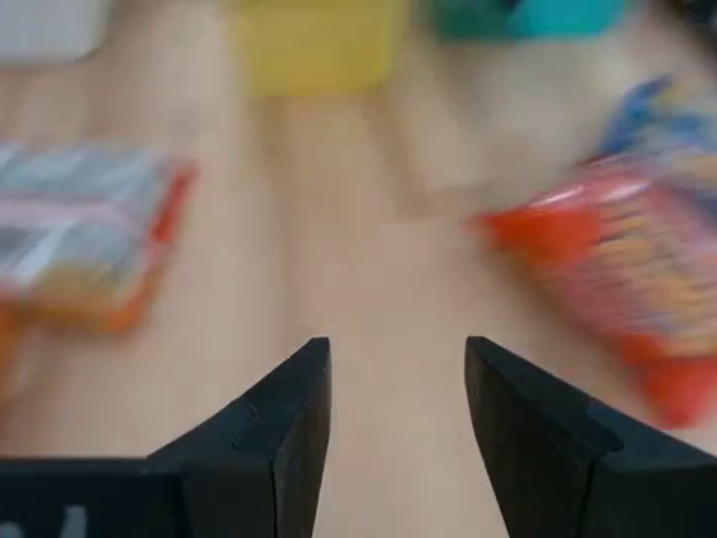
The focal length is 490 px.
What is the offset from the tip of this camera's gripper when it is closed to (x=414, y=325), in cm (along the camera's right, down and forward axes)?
(2.0, 1.1, 15.2)

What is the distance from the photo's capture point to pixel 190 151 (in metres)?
0.329

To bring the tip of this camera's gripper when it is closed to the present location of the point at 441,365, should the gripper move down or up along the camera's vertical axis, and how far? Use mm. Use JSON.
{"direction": "down", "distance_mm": 30}

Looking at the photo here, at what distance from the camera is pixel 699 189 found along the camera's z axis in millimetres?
297

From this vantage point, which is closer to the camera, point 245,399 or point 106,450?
point 245,399

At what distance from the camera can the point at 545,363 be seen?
0.251 meters

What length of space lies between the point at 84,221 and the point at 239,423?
22.3 cm

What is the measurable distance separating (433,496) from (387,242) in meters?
0.141

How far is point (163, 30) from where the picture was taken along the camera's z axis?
41.1 cm

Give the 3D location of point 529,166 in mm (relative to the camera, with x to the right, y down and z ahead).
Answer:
(119, -71, 336)

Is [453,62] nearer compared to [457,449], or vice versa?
[457,449]

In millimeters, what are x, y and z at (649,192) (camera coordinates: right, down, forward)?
(161, -43, 268)

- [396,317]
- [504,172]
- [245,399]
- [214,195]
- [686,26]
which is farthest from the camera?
[686,26]

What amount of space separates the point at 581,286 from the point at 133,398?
0.740ft

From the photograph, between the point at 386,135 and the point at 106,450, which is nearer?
the point at 106,450

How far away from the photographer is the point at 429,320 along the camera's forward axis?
0.862 ft

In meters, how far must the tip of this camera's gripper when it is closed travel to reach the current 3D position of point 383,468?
0.130

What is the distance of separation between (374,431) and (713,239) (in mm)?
207

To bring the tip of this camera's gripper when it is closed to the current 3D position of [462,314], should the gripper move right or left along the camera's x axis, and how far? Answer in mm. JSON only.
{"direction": "right", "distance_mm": 46}

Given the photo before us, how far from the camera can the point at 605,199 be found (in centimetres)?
26.1

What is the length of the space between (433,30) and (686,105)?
0.211m

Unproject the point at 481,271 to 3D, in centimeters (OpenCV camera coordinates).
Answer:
(7.2, 0.1, 28.3)

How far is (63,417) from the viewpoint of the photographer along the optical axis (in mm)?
224

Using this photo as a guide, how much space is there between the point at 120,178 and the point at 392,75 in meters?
0.225

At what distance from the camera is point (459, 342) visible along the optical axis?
25.6 centimetres

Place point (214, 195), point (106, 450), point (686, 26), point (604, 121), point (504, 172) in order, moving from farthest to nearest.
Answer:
1. point (686, 26)
2. point (604, 121)
3. point (504, 172)
4. point (214, 195)
5. point (106, 450)

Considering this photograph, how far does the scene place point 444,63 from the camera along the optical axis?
1.320ft
